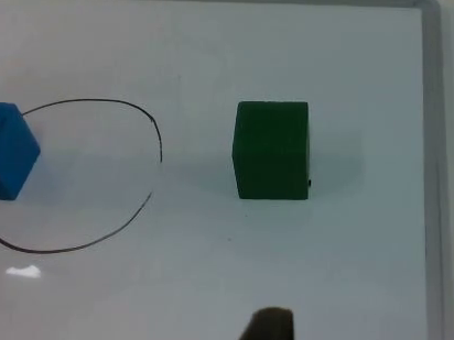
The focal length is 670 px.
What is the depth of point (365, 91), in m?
0.541
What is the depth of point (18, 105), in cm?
54.2
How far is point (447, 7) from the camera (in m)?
0.614
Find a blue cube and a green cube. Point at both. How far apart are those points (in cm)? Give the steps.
Blue cube: at (6, 150), depth ≈ 44.9 cm
Green cube: at (270, 144), depth ≈ 43.6 cm
Difference in the image plane ≈ 17.6 cm
Depth difference = 44.9 − 43.6 = 1.3 cm
Total distance = √(difference in the image plane² + depth difference²) = √(17.6² + 1.3²) = 17.6 cm
